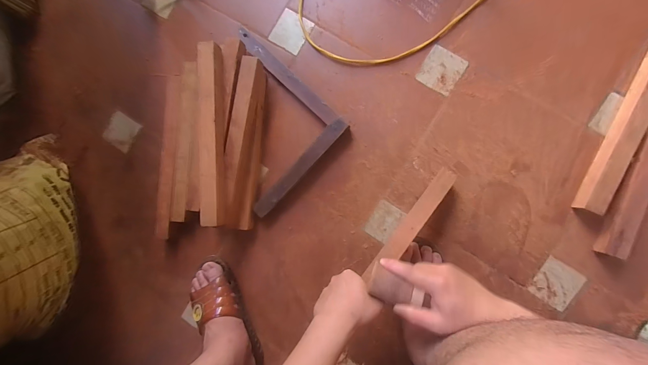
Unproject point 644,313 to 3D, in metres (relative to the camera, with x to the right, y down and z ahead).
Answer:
(0.556, 0.227, 0.492)

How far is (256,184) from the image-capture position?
0.586 meters

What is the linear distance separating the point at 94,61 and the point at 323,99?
0.562m

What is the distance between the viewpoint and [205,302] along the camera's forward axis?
560mm

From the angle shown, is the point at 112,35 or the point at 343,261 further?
the point at 112,35

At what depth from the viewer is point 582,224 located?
510 millimetres

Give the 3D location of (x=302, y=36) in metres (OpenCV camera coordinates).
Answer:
(-0.045, -0.304, 0.592)

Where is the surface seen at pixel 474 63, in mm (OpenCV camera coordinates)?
(287, -228, 542)

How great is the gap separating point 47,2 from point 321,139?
29.48 inches

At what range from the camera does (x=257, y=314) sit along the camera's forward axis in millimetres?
585

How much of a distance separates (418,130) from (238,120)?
13.67 inches

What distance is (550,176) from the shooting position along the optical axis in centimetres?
52.5

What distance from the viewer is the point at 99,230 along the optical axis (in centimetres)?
64.4

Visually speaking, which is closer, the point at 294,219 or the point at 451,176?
the point at 451,176

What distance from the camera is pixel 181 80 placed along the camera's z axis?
1.963ft

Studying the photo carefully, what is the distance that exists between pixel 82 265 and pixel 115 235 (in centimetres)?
8.5

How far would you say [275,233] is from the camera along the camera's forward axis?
59.5cm

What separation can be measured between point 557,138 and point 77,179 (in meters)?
1.003

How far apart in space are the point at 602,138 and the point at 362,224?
0.455 metres

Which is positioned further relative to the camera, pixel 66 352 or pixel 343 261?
pixel 66 352

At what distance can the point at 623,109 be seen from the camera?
1.630 feet
